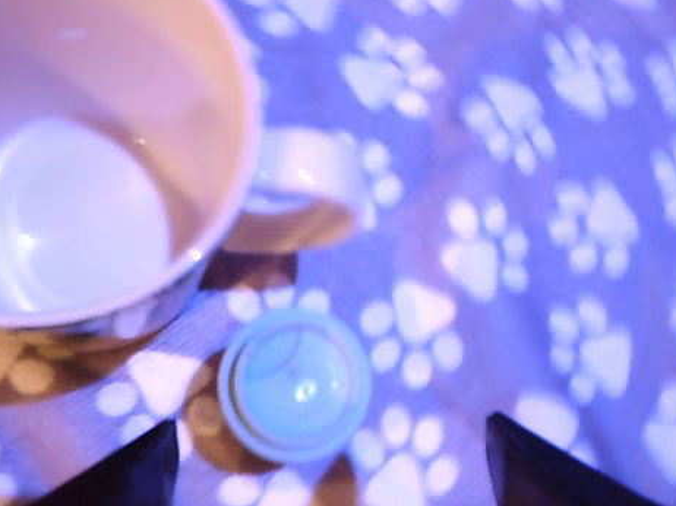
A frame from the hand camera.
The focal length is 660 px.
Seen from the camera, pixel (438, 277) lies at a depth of 21.0 centimetres.
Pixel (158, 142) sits 18.7 centimetres from the camera.
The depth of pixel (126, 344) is 18.1 centimetres.
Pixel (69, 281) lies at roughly 18.1 centimetres from the camera.
